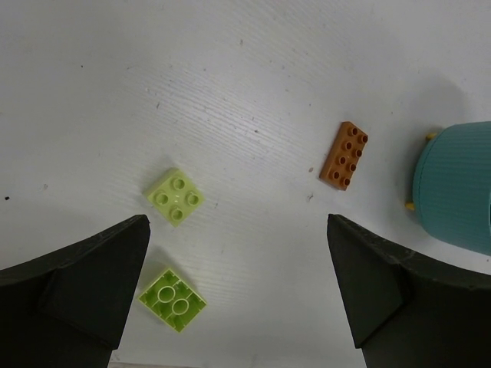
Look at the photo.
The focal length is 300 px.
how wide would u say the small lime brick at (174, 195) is Probably around 0.031 m.
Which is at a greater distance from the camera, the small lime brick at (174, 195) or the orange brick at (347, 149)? The orange brick is deeper.
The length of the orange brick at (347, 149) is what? About 0.063 m.
